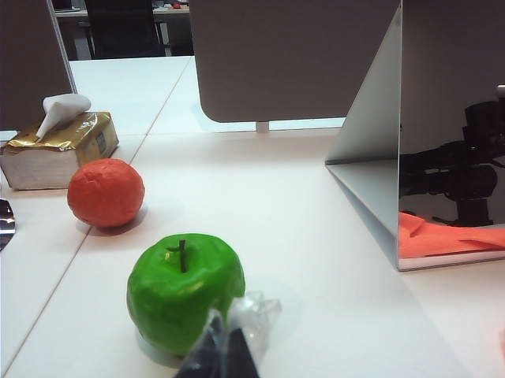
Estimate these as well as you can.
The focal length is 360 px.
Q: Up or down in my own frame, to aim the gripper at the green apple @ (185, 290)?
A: down
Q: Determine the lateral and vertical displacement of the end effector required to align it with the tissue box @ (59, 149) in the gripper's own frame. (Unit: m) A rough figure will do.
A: left by 0.24; down by 0.09
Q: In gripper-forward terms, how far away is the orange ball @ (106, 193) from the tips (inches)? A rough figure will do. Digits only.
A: 9
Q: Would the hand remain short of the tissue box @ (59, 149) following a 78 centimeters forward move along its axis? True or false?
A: false
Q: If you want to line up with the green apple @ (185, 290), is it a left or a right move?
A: left
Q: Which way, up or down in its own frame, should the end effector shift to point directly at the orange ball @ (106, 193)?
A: down
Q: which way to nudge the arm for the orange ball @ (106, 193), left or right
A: left
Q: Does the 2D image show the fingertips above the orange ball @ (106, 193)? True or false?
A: false
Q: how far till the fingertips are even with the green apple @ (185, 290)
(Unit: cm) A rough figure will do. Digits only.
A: 10
